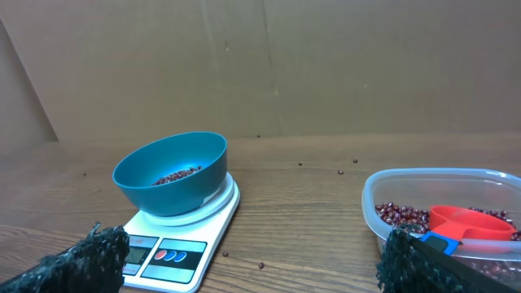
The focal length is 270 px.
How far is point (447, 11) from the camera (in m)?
0.453
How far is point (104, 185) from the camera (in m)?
0.567
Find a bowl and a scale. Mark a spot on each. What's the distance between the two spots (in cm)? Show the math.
Bowl: pixel (189, 150), depth ≈ 47.0 cm
Scale: pixel (174, 241), depth ≈ 34.5 cm
Gap in the image plane ≈ 11.8 cm
Depth gap = 47.0 − 34.5 = 12.5 cm
Total distance = √(gap in the image plane² + depth gap²) = √(11.8² + 12.5²) = 17.2 cm
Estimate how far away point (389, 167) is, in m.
0.458
